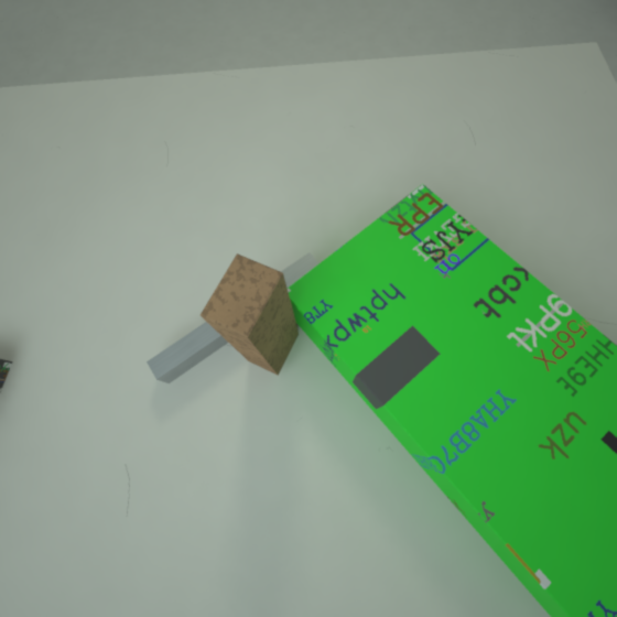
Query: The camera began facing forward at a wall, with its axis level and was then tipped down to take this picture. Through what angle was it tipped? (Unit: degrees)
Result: 70
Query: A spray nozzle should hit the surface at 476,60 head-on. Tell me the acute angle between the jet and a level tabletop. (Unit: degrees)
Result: 90
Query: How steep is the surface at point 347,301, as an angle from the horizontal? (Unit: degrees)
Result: 0
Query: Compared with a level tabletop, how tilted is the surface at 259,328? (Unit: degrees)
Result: 89
